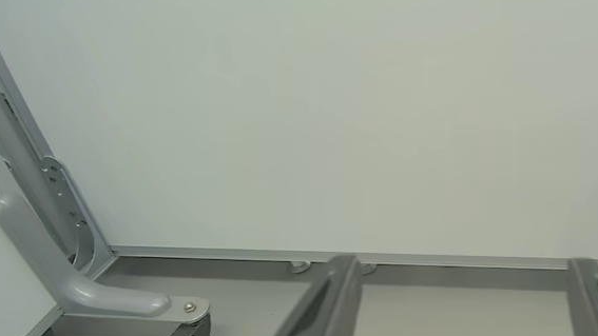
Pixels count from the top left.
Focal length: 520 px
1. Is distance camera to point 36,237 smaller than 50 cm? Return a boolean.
false
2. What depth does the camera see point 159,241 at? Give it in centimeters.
approximately 88.9 cm
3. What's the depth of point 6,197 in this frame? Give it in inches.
approximately 29.1 in
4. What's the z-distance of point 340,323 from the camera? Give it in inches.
approximately 3.7 in
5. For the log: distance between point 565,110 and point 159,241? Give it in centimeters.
approximately 64.2 cm
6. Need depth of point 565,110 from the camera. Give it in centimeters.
approximately 55.5 cm
